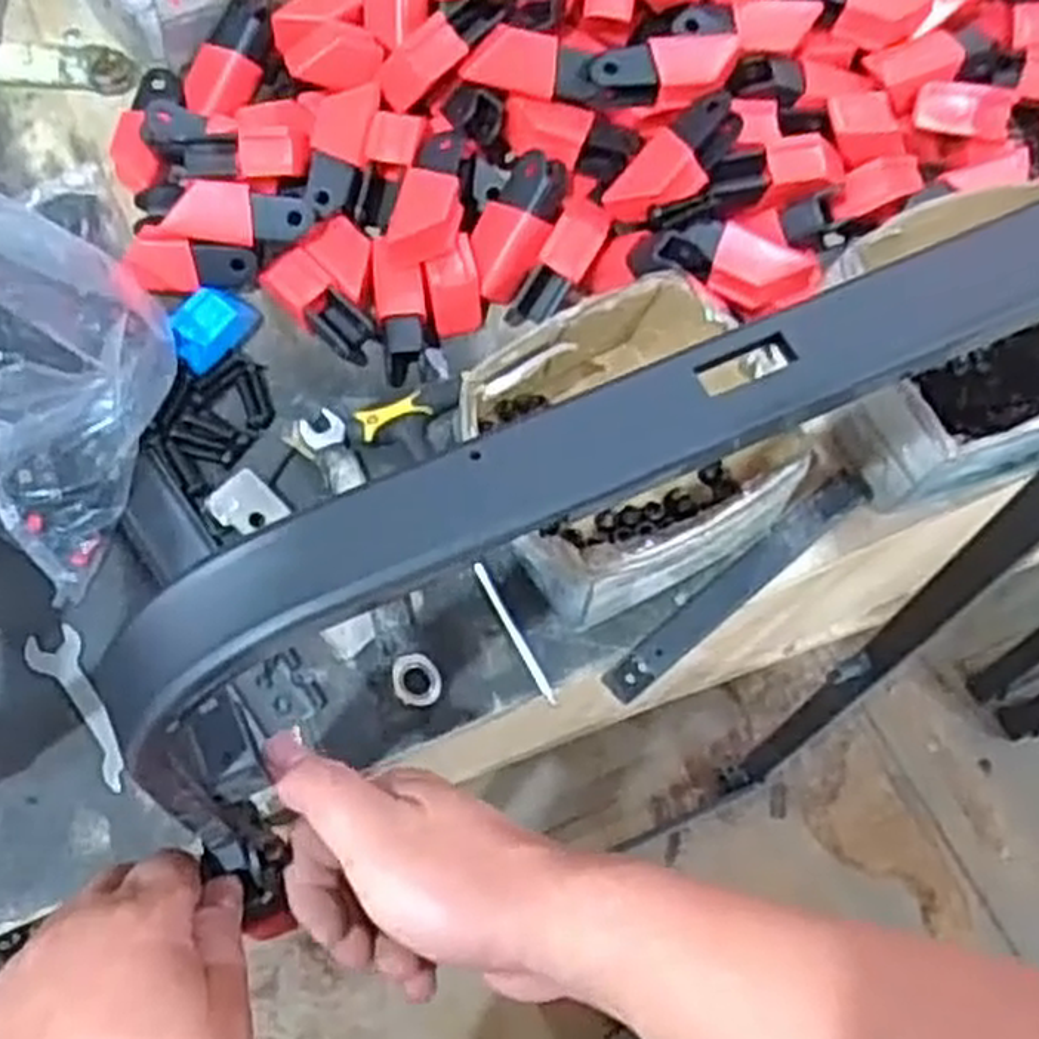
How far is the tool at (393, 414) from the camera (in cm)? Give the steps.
Edge pixels: (360, 433), (432, 406)
Actual size across the view ≈ 4.4 cm
Size in pixels = √((432 - 360)² + (433 - 406)²) = 77 px
Focal length ≈ 1120 px
Distance from the camera = focal length · actual size / size in pixels = 1120 · 4.4 / 77 = 64.0 cm
